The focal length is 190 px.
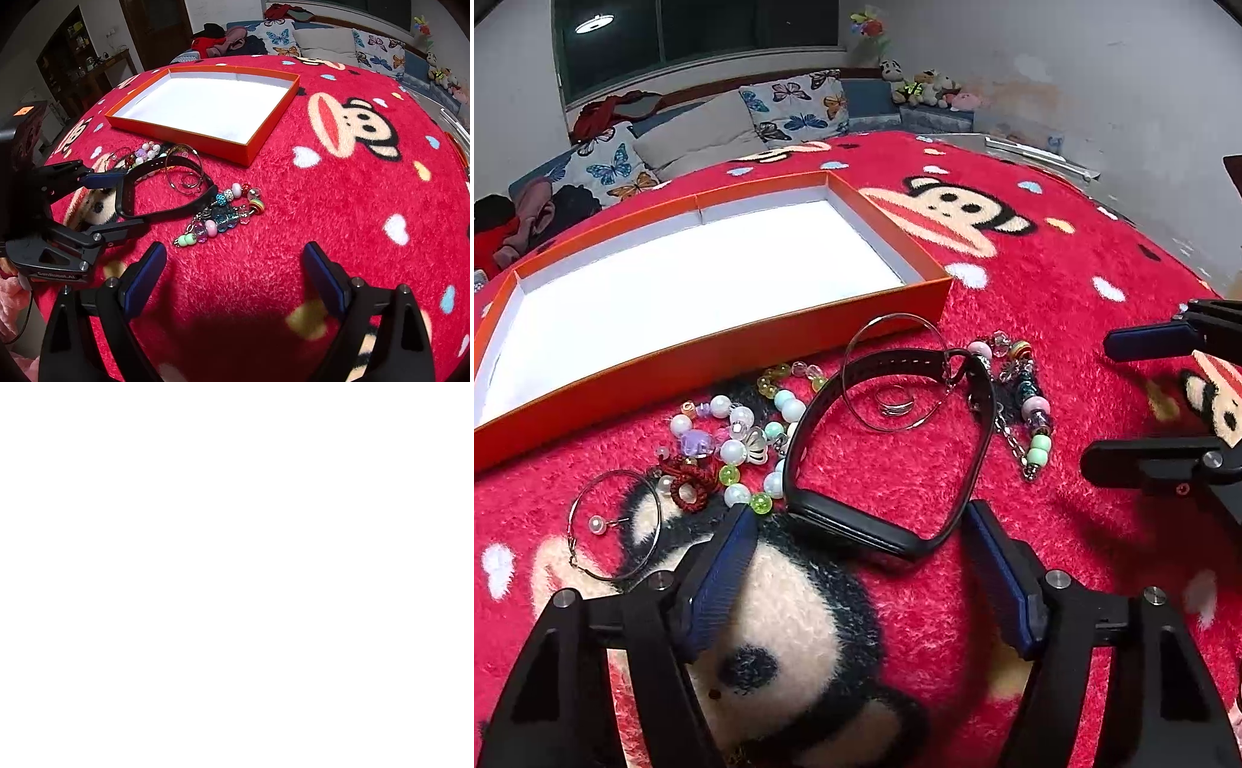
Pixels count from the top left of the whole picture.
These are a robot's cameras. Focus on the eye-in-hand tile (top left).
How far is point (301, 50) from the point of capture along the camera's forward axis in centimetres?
121.8

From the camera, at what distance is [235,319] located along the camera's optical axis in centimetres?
10.4

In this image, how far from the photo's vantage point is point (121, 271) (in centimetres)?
13.3

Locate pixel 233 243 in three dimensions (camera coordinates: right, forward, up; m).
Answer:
(-0.002, 0.139, -0.040)

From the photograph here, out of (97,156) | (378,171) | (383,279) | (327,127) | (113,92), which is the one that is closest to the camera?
(383,279)

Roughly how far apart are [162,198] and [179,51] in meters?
2.484

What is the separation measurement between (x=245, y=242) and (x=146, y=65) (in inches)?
111.25

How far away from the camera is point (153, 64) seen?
1946 millimetres

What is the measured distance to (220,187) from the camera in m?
0.176

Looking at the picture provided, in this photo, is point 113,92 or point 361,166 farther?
point 113,92

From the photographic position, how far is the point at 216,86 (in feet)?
0.971

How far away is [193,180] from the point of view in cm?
18.5

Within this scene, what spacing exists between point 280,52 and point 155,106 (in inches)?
57.91

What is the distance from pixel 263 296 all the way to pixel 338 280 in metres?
0.059

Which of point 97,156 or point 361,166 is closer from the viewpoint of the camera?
point 361,166

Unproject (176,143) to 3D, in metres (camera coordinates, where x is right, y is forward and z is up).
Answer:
(-0.072, 0.214, 0.058)

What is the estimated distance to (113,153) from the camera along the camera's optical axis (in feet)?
0.779
